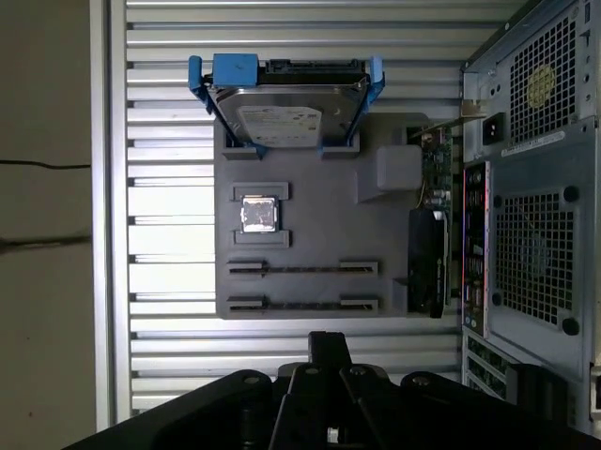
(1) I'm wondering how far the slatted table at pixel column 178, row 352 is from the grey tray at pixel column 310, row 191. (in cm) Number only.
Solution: 21.2
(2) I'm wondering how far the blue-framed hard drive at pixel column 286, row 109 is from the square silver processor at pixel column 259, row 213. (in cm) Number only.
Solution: 12.7
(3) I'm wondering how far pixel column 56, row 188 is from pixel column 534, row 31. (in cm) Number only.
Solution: 131.1
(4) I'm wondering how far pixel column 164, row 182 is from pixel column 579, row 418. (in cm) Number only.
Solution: 37.7
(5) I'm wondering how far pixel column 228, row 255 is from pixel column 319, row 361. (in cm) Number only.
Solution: 25.0
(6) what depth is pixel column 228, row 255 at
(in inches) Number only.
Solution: 14.4
